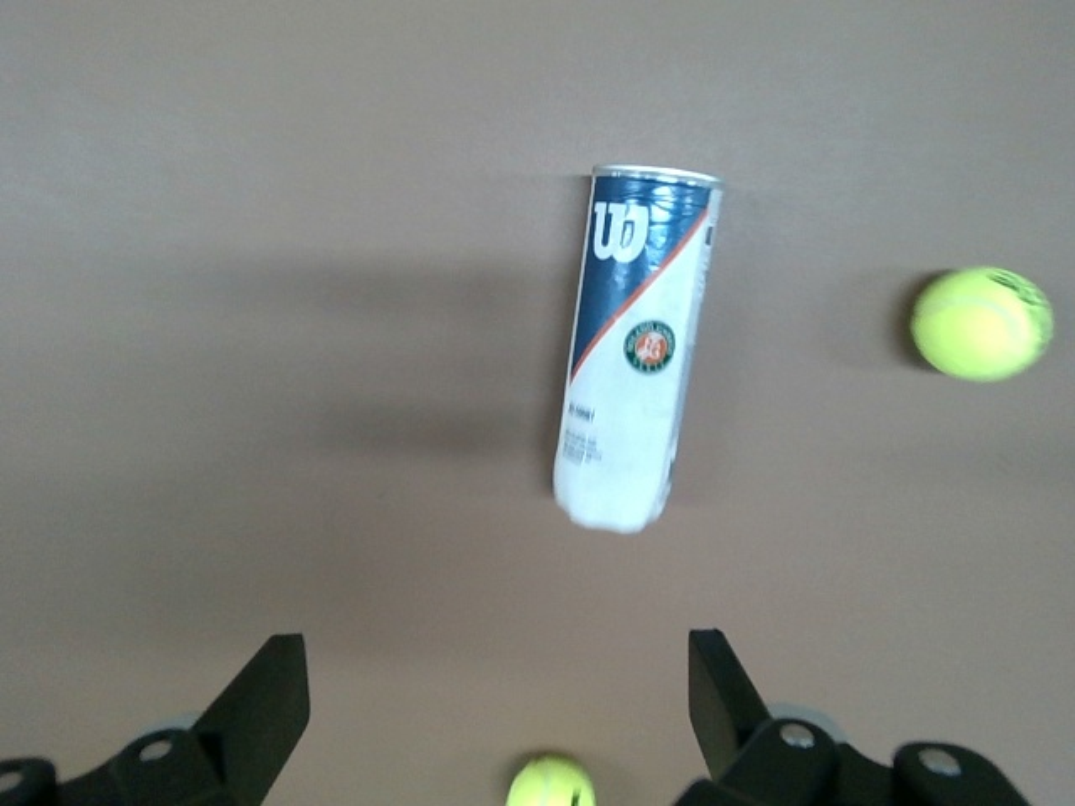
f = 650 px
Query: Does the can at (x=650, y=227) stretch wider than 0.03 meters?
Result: yes
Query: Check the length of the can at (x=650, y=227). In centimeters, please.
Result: About 20.4 centimeters.
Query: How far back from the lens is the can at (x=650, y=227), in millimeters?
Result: Approximately 335 millimeters.
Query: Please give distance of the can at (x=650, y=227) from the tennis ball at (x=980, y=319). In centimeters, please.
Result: It comes to 19.4 centimeters.
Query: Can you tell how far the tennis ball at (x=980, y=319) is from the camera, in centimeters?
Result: Close to 35.8 centimeters.
